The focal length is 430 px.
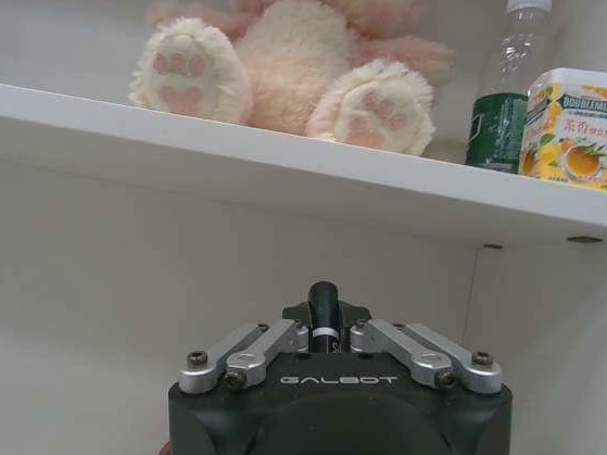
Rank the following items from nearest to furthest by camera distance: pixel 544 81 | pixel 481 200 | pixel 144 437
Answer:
1. pixel 481 200
2. pixel 544 81
3. pixel 144 437

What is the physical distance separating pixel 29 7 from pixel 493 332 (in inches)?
23.48

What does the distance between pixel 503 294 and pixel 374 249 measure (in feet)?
0.43

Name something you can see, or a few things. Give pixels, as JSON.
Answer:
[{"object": "slim dark pen", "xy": [321, 308]}]

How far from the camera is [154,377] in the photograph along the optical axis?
1.460 feet

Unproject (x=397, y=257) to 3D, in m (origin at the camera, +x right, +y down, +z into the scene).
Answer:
(0.099, 0.032, 0.447)

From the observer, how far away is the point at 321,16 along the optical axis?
0.34 meters

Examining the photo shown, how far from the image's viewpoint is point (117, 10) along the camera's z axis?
468mm

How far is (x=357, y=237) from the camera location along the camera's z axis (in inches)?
17.67

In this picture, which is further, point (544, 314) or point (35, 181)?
point (35, 181)

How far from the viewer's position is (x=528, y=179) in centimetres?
21.1

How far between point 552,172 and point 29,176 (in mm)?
496

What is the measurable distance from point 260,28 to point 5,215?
0.35 metres

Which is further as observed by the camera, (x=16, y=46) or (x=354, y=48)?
(x=16, y=46)

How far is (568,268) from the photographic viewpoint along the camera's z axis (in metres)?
0.28

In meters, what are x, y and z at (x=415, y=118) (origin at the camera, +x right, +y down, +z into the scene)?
(0.064, -0.062, 0.241)

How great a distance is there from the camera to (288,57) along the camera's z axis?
315mm

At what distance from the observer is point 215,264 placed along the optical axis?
0.45 m
